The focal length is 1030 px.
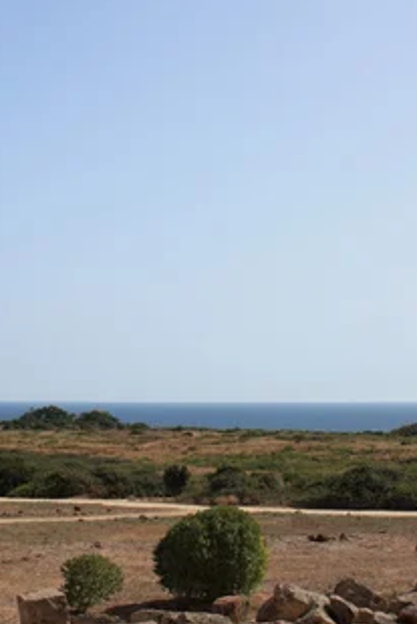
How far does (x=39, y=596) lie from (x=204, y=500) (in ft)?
66.6

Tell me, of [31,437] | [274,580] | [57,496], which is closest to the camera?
[274,580]

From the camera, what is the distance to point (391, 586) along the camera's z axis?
48.9ft

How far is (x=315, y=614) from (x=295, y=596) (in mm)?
1151

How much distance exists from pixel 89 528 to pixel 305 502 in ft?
28.6

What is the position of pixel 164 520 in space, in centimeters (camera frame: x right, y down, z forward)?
(-103, 483, 2390)

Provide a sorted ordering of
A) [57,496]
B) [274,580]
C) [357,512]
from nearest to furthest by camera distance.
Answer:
[274,580] < [357,512] < [57,496]

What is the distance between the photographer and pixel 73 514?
25699mm

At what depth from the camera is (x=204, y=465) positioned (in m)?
42.2

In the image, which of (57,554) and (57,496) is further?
(57,496)

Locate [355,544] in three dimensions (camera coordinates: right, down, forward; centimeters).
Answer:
(283, 448, 1992)

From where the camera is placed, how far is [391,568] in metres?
16.9

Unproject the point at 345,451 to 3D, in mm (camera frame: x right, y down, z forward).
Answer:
(6488, 6638, 49043)

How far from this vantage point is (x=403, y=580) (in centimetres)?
1555

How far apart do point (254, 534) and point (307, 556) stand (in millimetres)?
4365

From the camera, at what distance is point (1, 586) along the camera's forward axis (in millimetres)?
14855

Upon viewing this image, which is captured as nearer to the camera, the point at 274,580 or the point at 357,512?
the point at 274,580

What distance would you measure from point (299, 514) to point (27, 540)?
7743 mm

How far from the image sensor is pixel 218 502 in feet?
95.6

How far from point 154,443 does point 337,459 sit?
50.2 feet

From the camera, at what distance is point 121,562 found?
1771 cm

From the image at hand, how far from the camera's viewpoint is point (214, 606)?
12.4 meters
